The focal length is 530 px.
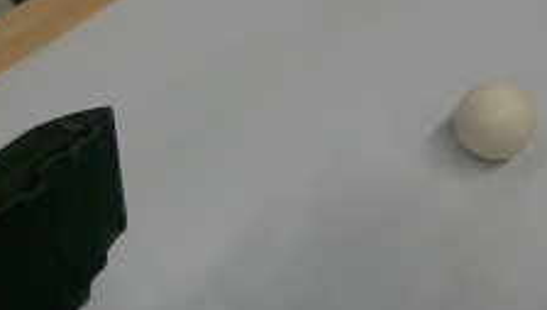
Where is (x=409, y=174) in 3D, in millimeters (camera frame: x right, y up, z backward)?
(72, -10, -278)

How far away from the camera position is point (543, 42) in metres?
0.312

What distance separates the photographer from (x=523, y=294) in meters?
0.232

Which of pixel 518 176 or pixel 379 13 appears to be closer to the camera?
pixel 518 176

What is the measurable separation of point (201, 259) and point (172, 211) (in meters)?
0.035

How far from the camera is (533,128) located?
254 mm

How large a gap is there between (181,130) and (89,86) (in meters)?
0.081

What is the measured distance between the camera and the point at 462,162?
0.905ft

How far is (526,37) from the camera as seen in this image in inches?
12.49

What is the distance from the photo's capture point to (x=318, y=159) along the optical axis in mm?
294

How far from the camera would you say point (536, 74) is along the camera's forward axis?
29.9cm

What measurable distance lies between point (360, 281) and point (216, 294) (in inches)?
2.69

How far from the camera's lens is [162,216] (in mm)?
292

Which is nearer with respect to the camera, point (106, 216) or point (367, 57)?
point (106, 216)

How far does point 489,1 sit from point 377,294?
217 mm

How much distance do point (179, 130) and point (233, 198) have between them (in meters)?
0.062

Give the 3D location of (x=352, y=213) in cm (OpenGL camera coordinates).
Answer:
(4.1, -3.0, -27.1)

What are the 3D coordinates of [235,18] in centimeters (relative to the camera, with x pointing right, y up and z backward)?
(-2.6, 9.7, -37.5)

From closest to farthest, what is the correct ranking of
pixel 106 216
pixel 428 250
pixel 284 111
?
pixel 106 216
pixel 428 250
pixel 284 111

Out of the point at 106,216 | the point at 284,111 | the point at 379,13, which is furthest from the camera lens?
the point at 379,13

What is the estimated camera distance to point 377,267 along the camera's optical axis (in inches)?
9.96

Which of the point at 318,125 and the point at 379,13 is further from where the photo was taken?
the point at 379,13

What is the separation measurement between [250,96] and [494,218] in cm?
15.9
